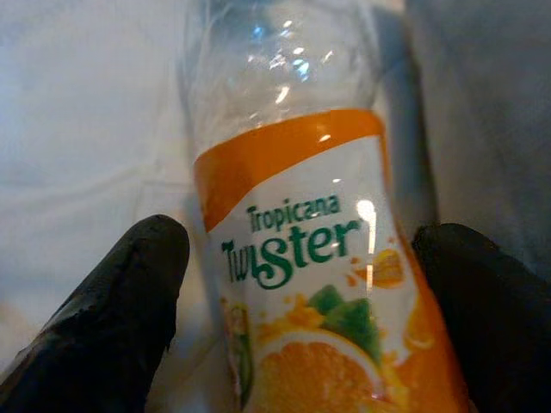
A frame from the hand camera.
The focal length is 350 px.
**How far from the spot at column 157, row 105 is the bottle located at column 293, row 250? I need it in inches. Leave out the unit.**
3.0

**Check whether the distance from the camera to the bottle located at column 293, row 250 is below 1.2in.**
No.

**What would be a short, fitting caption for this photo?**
Tropicana Twister bottle between gripper fingers

**Does the gap between the lens and the spot at column 157, row 105 exceed 8.4in?**
No.

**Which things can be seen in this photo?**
A clear plastic bottle with an orange and white label, dark gripper fingers, and a pale surface with a grey area at the right.

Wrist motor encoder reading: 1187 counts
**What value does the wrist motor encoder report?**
1187 counts

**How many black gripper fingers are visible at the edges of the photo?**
Two

